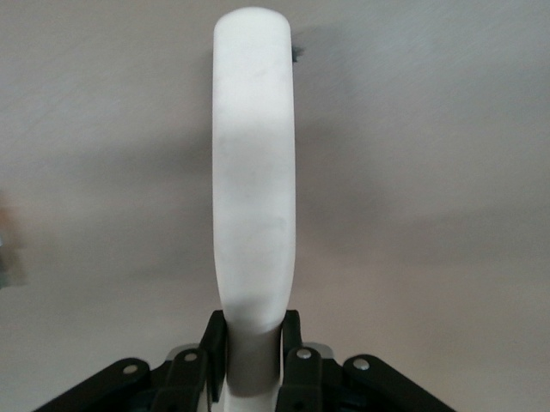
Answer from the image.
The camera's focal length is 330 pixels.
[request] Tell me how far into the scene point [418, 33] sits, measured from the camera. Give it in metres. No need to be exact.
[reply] 0.19 m
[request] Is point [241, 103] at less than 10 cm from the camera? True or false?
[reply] false
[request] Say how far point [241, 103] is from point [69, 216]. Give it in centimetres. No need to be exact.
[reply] 19 cm
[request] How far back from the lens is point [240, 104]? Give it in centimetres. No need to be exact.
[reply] 14 cm
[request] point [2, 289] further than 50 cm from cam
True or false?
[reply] false
